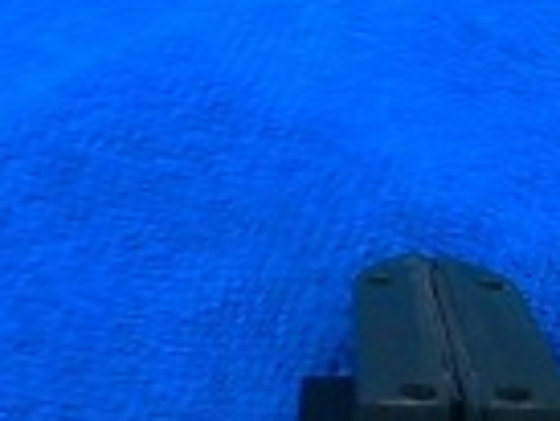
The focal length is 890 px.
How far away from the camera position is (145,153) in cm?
13.1

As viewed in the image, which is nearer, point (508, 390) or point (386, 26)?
point (508, 390)

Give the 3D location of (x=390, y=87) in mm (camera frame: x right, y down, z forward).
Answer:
(17, -19, 139)

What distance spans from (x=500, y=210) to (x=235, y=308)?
39 mm

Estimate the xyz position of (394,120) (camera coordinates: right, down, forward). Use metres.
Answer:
(0.017, -0.013, 0.134)

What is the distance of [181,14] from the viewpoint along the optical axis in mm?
153

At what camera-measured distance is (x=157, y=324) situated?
4.43 inches

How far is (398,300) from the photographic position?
0.095 metres

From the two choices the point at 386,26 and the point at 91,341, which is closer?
the point at 91,341

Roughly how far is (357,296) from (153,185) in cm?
4.2

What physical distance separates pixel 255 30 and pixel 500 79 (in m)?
0.040

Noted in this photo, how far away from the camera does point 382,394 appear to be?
0.252 ft

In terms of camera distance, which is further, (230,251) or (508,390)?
(230,251)

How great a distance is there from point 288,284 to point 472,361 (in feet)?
0.127

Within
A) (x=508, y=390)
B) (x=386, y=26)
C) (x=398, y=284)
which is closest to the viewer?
(x=508, y=390)

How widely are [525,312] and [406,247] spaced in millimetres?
30

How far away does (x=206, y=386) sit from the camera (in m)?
0.106

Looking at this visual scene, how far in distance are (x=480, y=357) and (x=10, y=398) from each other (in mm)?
57

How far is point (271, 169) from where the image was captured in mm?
128

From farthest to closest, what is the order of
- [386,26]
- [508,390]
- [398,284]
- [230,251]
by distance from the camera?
1. [386,26]
2. [230,251]
3. [398,284]
4. [508,390]

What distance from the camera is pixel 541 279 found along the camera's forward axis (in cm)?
11.2

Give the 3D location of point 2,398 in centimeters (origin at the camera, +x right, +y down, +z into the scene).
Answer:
(-3.3, 2.2, 10.6)

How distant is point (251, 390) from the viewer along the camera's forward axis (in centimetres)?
10.6
